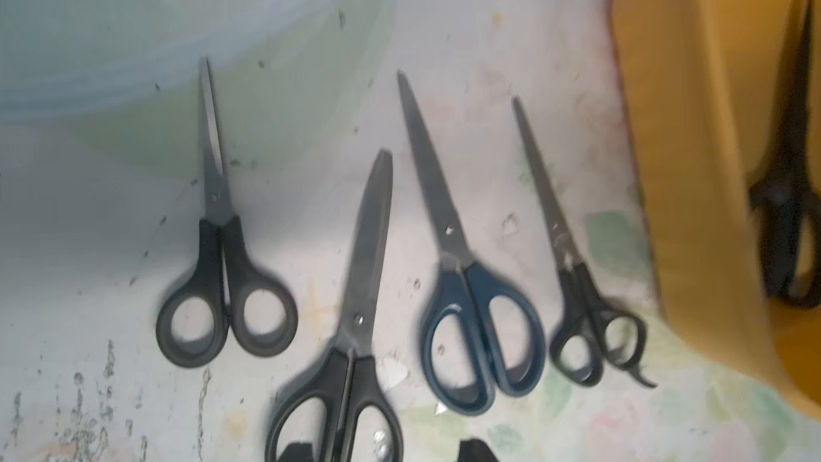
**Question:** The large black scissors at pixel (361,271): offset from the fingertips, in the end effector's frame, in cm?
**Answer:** Left 1.2 centimeters, down 2.7 centimeters, forward 10.9 centimeters

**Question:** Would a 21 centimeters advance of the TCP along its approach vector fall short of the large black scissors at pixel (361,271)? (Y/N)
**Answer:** N

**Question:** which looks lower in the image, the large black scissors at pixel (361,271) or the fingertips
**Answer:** The fingertips

